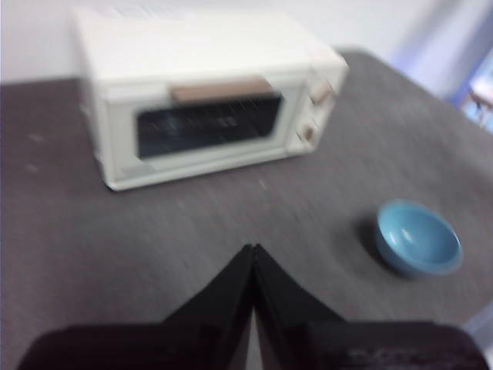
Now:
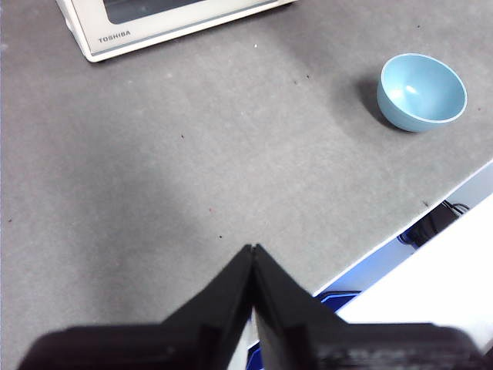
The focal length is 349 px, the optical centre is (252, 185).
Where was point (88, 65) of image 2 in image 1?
[108, 191]
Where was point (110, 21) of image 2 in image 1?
[135, 155]
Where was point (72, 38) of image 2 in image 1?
[97, 166]
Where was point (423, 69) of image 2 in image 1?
[417, 218]
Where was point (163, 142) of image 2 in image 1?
[165, 268]
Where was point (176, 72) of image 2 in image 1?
[187, 203]
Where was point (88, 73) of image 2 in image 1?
[106, 199]
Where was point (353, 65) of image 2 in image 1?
[351, 208]
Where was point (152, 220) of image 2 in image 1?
hidden
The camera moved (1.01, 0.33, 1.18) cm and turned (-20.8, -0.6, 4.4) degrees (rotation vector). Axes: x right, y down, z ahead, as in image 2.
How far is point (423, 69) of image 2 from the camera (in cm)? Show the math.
Match in image 1: (417, 218)
Lens distortion: small
Corrected for the turn = (417, 218) rotated by (20.8, 0.6, -4.4) degrees = (425, 75)
Shift in y = 75 − 69 = 6 px, too small to triangulate
Depth by eye ≈ 51.4 cm
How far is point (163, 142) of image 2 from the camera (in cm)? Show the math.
Match in image 1: (165, 268)
Lens distortion: small
Corrected for the turn = (165, 268) rotated by (20.8, 0.6, -4.4) degrees = (172, 146)
Shift in x = 172 − 163 = 9 px, too small to triangulate
Depth by eye ≈ 45.2 cm
